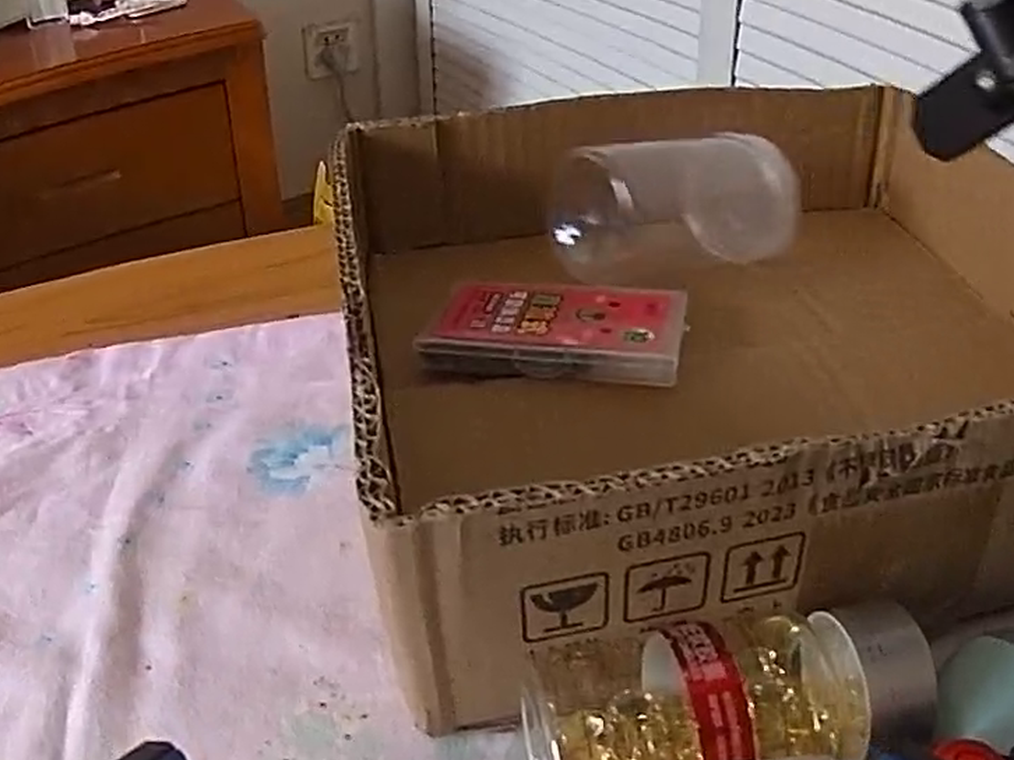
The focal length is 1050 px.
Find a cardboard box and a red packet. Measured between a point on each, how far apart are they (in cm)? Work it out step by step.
Cardboard box: pixel (982, 417), depth ~ 22.9 cm
Red packet: pixel (493, 327), depth ~ 35.2 cm
Difference across the image ~ 12.5 cm
Depth difference = 35.2 - 22.9 = 12.3 cm
Straight-line distance = sqrt(difference across the image**2 + depth difference**2) = sqrt(12.5**2 + 12.3**2) = 17.5 cm
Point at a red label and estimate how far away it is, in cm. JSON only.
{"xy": [703, 655], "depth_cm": 22.4}
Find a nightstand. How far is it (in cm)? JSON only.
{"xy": [106, 145], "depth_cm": 101.4}
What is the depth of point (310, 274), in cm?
44.5
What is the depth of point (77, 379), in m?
0.39
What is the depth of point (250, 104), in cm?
107.4
